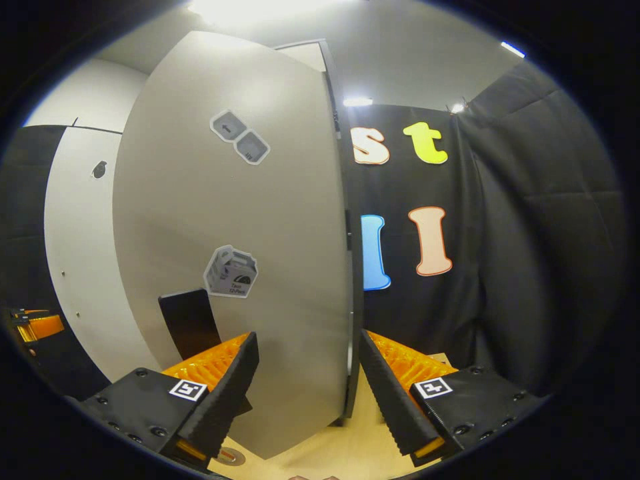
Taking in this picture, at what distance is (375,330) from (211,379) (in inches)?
33.50

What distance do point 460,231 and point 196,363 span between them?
3.300ft

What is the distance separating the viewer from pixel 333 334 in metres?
0.28

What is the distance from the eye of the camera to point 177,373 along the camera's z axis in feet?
0.23

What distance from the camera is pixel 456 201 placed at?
812mm

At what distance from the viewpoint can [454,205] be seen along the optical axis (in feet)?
2.66

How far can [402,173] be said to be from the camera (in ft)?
2.70

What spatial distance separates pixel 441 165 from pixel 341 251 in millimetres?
874

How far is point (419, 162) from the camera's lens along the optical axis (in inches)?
32.59

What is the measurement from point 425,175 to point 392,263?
1.517 ft

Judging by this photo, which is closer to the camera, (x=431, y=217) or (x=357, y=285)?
(x=357, y=285)

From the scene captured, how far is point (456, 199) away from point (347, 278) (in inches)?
32.67

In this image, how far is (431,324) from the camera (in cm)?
78.4

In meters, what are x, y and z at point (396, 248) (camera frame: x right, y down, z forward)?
(0.302, 0.036, 0.801)

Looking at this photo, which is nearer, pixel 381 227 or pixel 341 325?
pixel 341 325

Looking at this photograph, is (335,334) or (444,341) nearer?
(335,334)

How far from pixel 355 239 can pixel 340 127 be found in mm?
188

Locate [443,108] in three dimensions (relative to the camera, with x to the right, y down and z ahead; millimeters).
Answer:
(720, -848, 832)

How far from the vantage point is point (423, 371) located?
0.260 ft

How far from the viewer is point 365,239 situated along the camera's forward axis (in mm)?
740

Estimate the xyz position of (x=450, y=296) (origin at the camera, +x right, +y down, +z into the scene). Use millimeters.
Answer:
(580, 275, 782)
